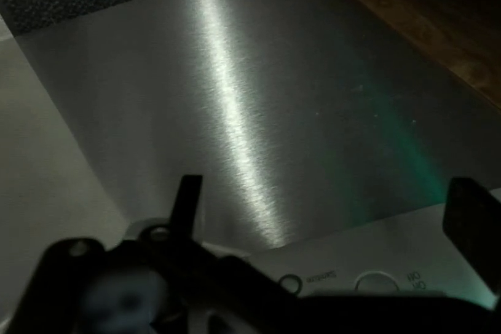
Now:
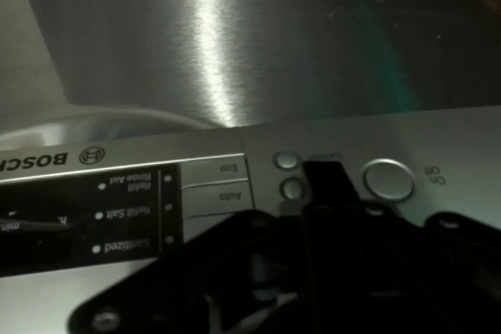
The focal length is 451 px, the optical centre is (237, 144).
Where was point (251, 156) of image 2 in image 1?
hidden
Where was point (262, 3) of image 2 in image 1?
[256, 110]
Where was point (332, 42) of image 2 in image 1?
[321, 143]
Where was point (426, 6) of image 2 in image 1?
[402, 87]
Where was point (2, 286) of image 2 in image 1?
out of view
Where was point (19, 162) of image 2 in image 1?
hidden
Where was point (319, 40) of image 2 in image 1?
[309, 142]
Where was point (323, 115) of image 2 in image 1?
[320, 224]
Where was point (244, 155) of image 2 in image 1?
hidden
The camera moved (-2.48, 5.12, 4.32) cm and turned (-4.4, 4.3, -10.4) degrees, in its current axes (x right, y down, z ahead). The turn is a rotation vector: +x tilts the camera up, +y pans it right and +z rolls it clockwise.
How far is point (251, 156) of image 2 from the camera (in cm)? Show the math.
In image 1: hidden, so can't triangulate
Depth ≈ 20.4 cm
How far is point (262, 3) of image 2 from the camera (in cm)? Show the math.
In image 1: (256, 110)
Lens distortion: small
With the camera's turn undone = (256, 110) rotated by (4.4, -4.3, 10.4) degrees = (231, 76)
Parallax in y = 76 - 3 = 73 px
Pixels from centre = 76 - 144 = -68 px
Depth = (focal length * move down - pixels from centre * move ahead) / parallax = (451 * 5.12 - (-68) * 4.32) / 73 = (2309.12 - (-293.76)) / 73 = 2602.88 / 73 = 35.7 cm
